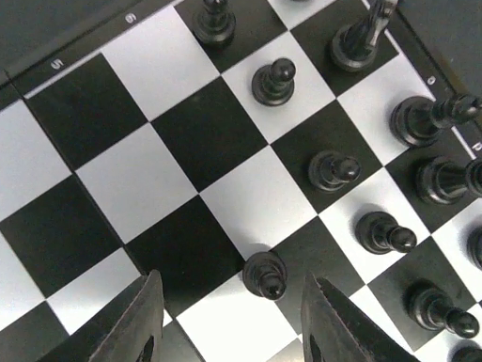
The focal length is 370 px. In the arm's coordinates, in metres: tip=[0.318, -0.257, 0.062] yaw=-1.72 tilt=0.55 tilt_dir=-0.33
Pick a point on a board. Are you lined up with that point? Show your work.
Board: pixel (129, 157)
Where the gripper would land: (223, 270)
Offset right in the image ≈ -0.034 m
Offset up in the image ≈ 0.040 m
Image right, in the arm's axes = (cos(yaw), sin(yaw)) = (cos(-1.72), sin(-1.72)) = (-0.149, -0.989)
Image up, in the arm's axes = (-sin(yaw), cos(yaw)) = (0.989, -0.149)
Move = offset right * image right + offset up * image up = -0.034 * (-0.149, -0.989) + 0.040 * (0.989, -0.149) = (0.045, 0.028) m
New position = tip + move = (0.318, -0.257) + (0.045, 0.028) = (0.363, -0.229) m
Length of the move = sqrt(0.045^2 + 0.028^2) = 0.053 m
Lined up (within 0.02 m)? 0.053 >= 0.02, so no
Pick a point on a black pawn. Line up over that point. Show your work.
Black pawn: pixel (379, 232)
Where the gripper would land: (223, 270)
Offset right in the image ≈ 0.053 m
Offset up in the image ≈ 0.014 m
Image right, in the arm's axes = (cos(yaw), sin(yaw)) = (cos(-1.72), sin(-1.72)) = (-0.149, -0.989)
Image up, in the arm's axes = (-sin(yaw), cos(yaw)) = (0.989, -0.149)
Move = offset right * image right + offset up * image up = 0.053 * (-0.149, -0.989) + 0.014 * (0.989, -0.149) = (0.006, -0.055) m
New position = tip + move = (0.318, -0.257) + (0.006, -0.055) = (0.324, -0.312) m
Length of the move = sqrt(0.006^2 + (-0.055)^2) = 0.055 m
Already lined up (within 0.02 m)? 0.055 >= 0.02, so no
